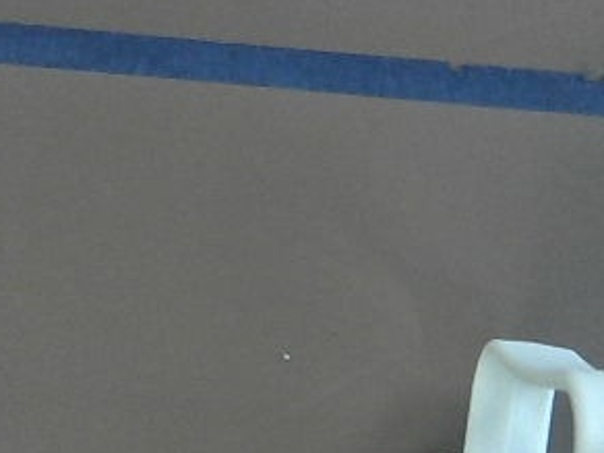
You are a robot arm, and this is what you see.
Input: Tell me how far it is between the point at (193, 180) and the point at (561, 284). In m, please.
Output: Roughly 0.09 metres.
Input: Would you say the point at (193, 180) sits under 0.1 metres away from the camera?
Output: No.
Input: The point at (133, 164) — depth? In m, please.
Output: Roughly 0.23 metres.
